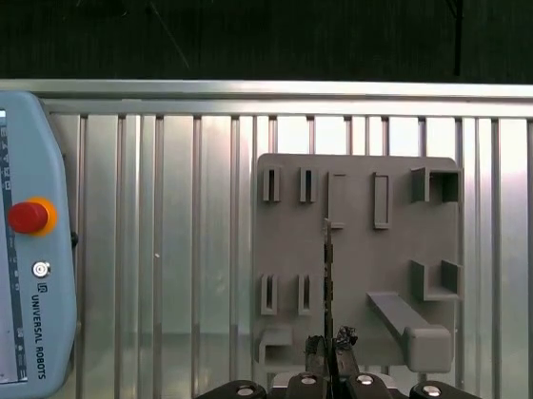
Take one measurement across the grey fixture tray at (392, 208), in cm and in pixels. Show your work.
True size ≈ 20.3 cm
Edges: (254, 262), (461, 267)
Size in the image = √((461 − 254)² + (267 − 262)²) = 207 px
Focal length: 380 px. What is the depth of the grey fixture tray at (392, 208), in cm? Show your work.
Depth = focal length × true size / size in the image = 380 × 20.3 / 207 = 37.3 cm
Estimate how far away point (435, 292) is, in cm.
36.4
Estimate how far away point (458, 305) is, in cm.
39.7
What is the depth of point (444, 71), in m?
1.229
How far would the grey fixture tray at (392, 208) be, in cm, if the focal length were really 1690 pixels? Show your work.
Depth = focal length × true size / size in the image = 1690 × 20.3 / 207 = 165.7 cm
